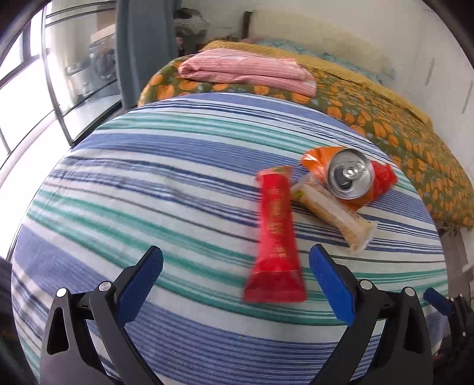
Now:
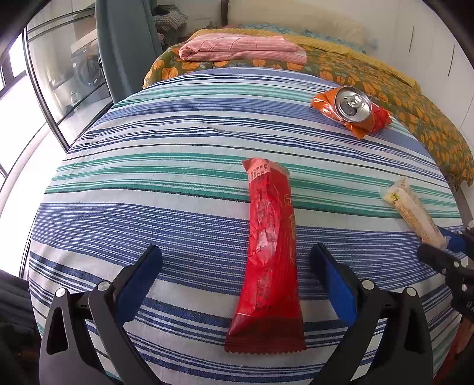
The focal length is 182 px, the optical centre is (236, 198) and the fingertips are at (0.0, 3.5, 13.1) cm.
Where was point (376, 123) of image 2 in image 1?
[376, 191]
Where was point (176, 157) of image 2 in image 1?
[130, 223]
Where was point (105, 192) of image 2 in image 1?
[68, 242]
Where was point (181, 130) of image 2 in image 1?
[144, 185]
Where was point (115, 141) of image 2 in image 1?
[86, 179]
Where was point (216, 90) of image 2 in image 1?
[199, 126]
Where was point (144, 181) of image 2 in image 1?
[99, 244]
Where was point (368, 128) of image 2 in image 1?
[364, 203]
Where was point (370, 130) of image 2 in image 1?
[367, 202]
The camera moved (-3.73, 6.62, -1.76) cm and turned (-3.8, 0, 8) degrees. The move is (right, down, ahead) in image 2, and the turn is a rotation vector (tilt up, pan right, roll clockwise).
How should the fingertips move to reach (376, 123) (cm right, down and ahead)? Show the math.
Same point in image 1: (376, 191)
Lens distortion: too large to triangulate
Estimated depth: about 19.0 cm
Right of the camera: about 20.5 cm
Down from the camera: about -11.0 cm
Offset = (right, down, depth) - fingertips = (20.5, -11.0, 19.0) - (0.0, 3.5, 13.1) = (20.5, -14.5, 5.9) cm
Between the fingers? no
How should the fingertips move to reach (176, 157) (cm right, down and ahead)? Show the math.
Same point in image 1: (130, 223)
Lens distortion: too large to triangulate
Estimated depth: about 16.6 cm
Right of the camera: about -5.8 cm
Down from the camera: about -3.9 cm
Offset = (right, down, depth) - fingertips = (-5.8, -3.9, 16.6) - (0.0, 3.5, 13.1) = (-5.8, -7.4, 3.5) cm
Between the fingers? no
